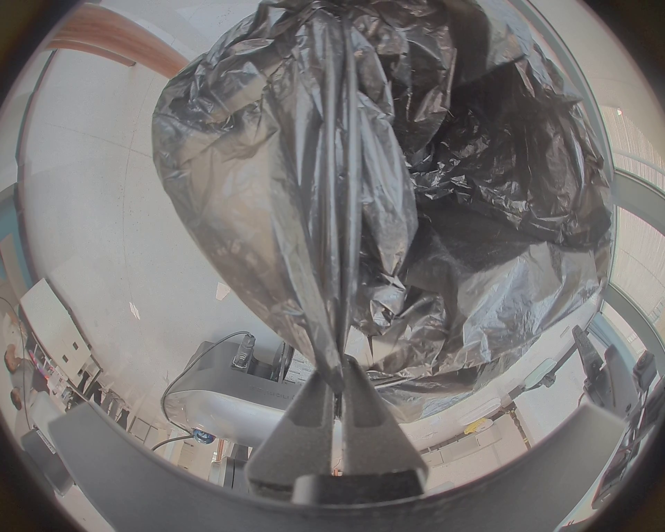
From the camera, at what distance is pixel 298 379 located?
0.330 meters
